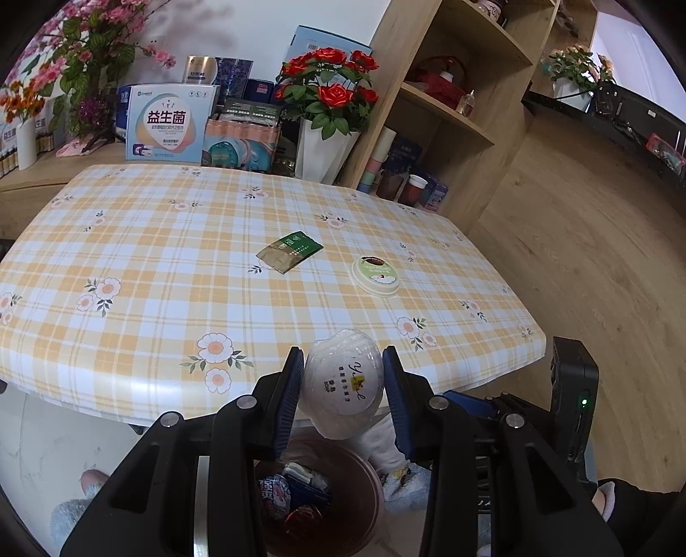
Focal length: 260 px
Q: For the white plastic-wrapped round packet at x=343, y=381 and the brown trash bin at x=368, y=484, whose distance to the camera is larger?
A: The brown trash bin
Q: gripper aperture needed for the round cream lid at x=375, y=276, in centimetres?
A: Around 8.4 cm
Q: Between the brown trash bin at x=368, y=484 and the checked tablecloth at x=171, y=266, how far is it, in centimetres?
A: Around 50.0 cm
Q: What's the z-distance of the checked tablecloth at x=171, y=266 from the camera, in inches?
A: Around 11.9 in
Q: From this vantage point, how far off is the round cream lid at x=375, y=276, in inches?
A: Around 16.3 in
